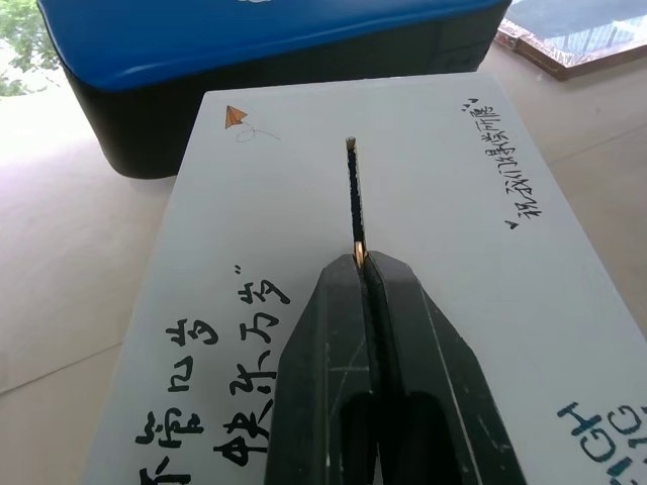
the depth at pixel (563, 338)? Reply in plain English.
From the lens, pixel (563, 338) is about 98 mm away.
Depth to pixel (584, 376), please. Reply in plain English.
In camera coordinates, pixel (584, 376) has a depth of 92 mm.
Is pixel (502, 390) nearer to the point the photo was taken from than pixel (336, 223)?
yes
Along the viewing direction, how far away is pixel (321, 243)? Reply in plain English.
From the lens, pixel (321, 243) is about 114 mm away.
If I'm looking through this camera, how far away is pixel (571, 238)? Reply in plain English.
The distance between the lens and pixel (571, 238) is 117 mm.
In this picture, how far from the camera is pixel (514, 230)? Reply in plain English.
The estimated depth of pixel (514, 230) from the camera is 119 mm.
